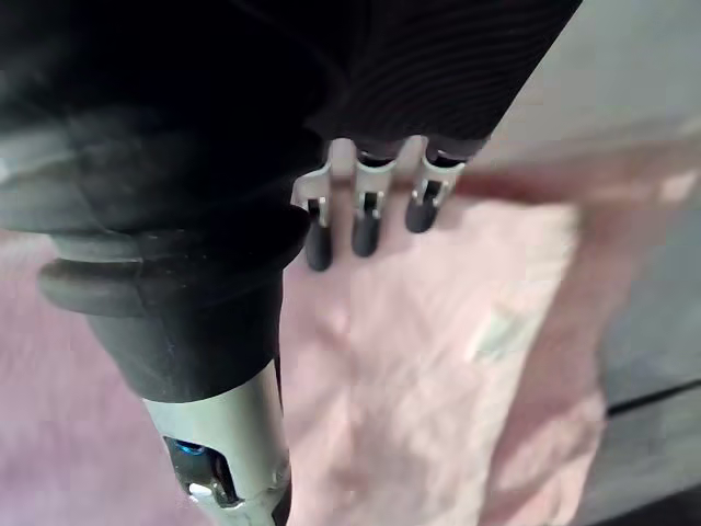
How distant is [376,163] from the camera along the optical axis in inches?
5.36

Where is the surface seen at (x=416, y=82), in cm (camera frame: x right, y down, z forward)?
(1.7, -4.3, 7.4)

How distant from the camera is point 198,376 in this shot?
6.2cm

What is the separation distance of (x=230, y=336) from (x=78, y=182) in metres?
0.034

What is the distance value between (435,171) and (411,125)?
0.173 ft

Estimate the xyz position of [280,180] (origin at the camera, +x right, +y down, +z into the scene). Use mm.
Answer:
(-11, -17, 61)

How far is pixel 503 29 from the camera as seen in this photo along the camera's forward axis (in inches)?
2.59

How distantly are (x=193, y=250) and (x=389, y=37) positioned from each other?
0.055 meters

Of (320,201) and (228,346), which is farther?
(320,201)

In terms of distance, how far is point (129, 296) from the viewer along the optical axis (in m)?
0.054

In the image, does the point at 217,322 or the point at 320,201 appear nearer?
the point at 217,322

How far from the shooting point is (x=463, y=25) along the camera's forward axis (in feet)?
0.208

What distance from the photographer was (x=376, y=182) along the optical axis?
0.482 feet

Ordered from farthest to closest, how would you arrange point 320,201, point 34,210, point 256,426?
point 320,201 > point 256,426 > point 34,210

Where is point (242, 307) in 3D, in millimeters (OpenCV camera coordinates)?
(-18, 6, 61)

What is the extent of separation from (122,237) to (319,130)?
4.3 cm

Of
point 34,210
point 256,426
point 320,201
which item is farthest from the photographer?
point 320,201

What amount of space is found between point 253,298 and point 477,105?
7.0 cm

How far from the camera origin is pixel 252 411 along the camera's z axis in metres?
0.073

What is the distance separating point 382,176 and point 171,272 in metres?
0.111

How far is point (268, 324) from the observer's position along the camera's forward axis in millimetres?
71

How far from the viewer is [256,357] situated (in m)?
0.068
